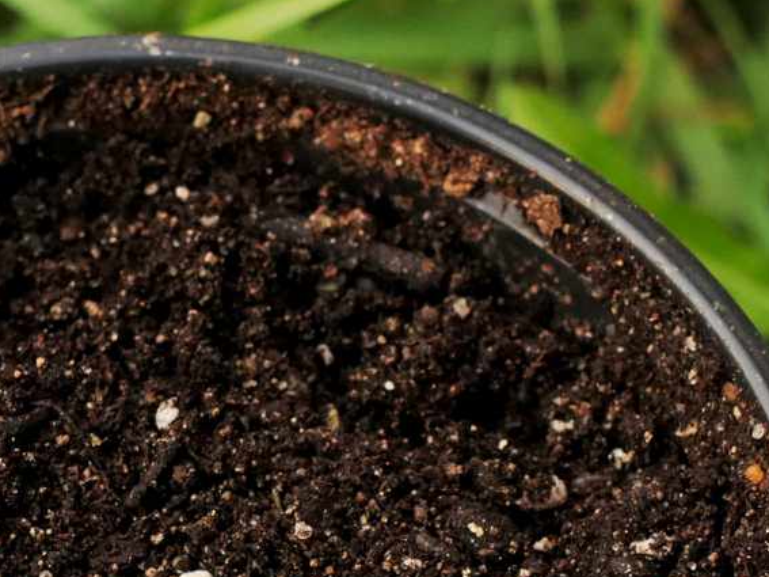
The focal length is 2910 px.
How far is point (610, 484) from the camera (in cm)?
27.8
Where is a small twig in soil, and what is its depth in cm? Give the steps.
Position in the image: (365, 255)
Endpoints: (263, 223), (444, 280)
Apparent size = sqrt((444 - 263)^2 + (280 - 223)^2) = 190 px
True size ≈ 1.9 cm
Depth = focal length * true size / apparent size = 2910 * 1.9 / 190 = 29.1 cm
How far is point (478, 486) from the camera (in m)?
0.280
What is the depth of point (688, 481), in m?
0.275
